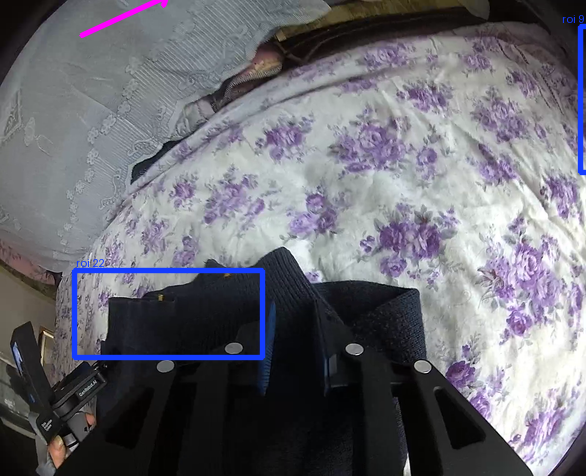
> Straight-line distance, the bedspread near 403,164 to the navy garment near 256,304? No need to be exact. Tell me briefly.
Approximately 148 millimeters.
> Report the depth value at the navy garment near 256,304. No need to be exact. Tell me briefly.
I'd say 140 millimeters.
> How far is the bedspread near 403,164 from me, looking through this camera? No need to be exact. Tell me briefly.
It's about 152 millimeters away.
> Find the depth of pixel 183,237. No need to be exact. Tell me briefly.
It's roughly 253 millimeters from the lens.
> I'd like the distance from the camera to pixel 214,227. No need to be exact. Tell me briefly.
Somewhere near 224 millimeters.
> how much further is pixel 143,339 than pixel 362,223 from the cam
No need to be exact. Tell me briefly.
It's 30 millimeters farther away.
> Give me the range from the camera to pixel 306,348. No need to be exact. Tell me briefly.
It's roughly 110 millimeters from the lens.
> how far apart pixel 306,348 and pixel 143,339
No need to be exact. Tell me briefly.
Straight line: 184 millimeters.
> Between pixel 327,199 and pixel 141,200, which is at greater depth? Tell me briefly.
Pixel 141,200 is farther.
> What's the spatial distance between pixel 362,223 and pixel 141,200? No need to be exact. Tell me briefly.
roughly 396 millimeters
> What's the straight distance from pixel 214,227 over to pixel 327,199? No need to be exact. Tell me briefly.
Estimated: 120 millimeters.
